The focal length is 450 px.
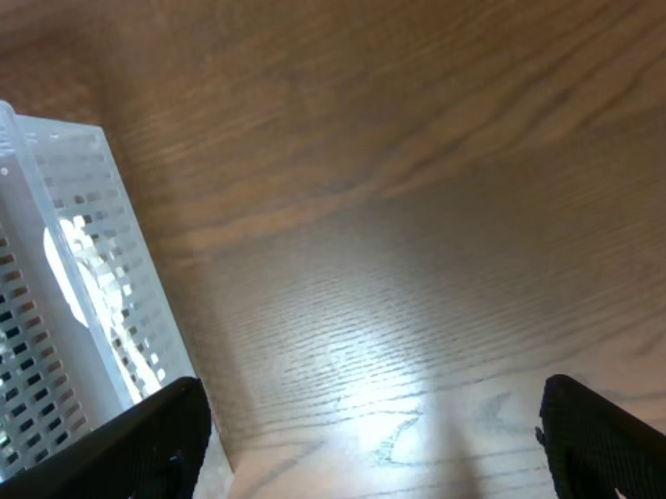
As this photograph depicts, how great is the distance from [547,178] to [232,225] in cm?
23.3

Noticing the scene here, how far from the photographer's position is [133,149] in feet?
1.139

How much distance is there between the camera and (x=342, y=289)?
0.350m

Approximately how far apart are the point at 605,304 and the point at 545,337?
1.96 inches

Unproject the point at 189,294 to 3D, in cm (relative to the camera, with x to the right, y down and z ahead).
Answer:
(-11.4, 3.6, 37.1)

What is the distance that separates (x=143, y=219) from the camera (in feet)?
1.183

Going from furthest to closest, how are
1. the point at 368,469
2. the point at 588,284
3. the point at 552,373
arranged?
the point at 368,469 > the point at 552,373 > the point at 588,284

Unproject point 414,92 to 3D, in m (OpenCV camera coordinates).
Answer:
(0.056, -0.108, 0.306)

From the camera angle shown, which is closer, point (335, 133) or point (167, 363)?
point (335, 133)

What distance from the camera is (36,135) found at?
279 mm

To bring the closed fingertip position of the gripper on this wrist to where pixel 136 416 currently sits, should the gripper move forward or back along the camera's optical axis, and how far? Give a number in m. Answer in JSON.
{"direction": "back", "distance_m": 0.019}

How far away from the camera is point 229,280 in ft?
1.189

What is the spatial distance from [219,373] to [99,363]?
103 millimetres

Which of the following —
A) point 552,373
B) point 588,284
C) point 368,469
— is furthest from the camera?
point 368,469

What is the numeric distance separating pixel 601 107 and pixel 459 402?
24.4 cm

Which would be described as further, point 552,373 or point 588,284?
point 552,373

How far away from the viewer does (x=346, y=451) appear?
387mm

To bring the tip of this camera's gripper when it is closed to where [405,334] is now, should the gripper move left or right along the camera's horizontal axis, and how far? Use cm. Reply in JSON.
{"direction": "right", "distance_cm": 5.1}

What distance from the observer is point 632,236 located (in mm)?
306

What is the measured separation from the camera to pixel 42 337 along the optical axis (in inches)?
15.04

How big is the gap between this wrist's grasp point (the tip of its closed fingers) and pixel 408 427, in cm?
30.5

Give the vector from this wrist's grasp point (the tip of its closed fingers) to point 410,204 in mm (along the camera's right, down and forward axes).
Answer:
(50, -67, 231)

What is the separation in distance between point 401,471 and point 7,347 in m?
0.326

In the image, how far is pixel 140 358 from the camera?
331 mm

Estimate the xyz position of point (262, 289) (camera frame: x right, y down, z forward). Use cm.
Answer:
(-5.4, 3.1, 36.0)

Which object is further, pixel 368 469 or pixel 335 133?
pixel 368 469

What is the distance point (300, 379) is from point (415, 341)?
0.330 ft
